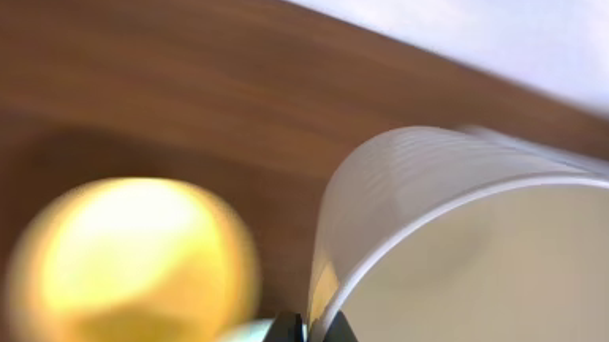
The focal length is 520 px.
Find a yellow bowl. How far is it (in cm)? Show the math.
Position in the image: (132, 274)
Opposite edges: (7, 285), (257, 285)
Size in the image = 257 - 7 = 250 px
Physical size ~ 15.8 cm
Depth = focal length * physical size / size in the image = 520 * 15.8 / 250 = 32.9 cm
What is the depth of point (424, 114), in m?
0.472
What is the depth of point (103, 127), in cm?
35.8
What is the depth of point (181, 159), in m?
0.373
